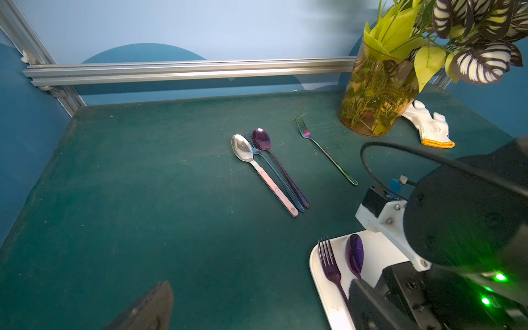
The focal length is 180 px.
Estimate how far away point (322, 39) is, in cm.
50.1
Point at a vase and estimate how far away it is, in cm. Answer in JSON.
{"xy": [382, 87], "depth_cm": 39.0}
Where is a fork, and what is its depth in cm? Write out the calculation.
Location: (301, 126)
Edges: (294, 118), (349, 182)
Size in pixels = √((349 - 294)² + (182 - 118)²) = 84 px
Physical size ≈ 20.6 cm
Depth = focal length · physical size / size in pixels = 180 · 20.6 / 84 = 44.1 cm
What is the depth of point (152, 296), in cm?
7.9
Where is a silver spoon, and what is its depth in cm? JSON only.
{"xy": [242, 149], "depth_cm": 38.1}
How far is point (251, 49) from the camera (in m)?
0.488
